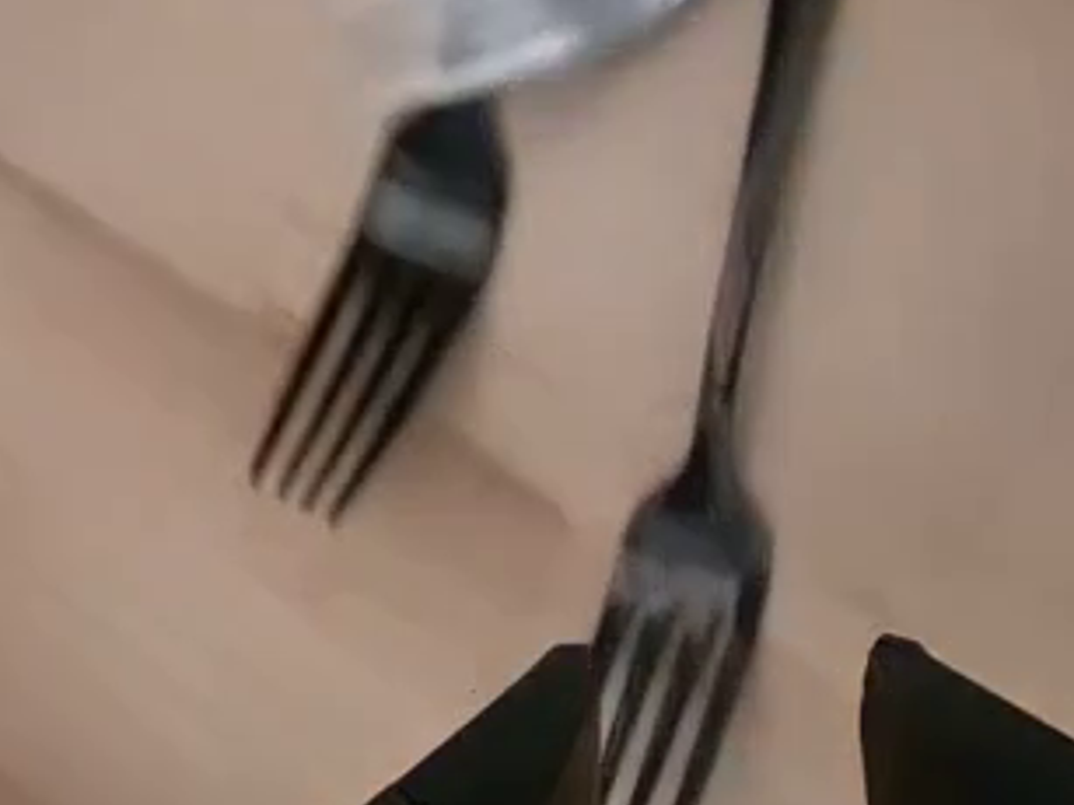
The dark fork at x=428, y=225 length, in centimetres? Tell me briefly.
=> The object referred to as the dark fork at x=428, y=225 is roughly 7.8 cm long.
What is the depth value of the dark fork at x=428, y=225, in centimetres? Tell me briefly.
=> The dark fork at x=428, y=225 appears at a camera distance of 18.6 cm.
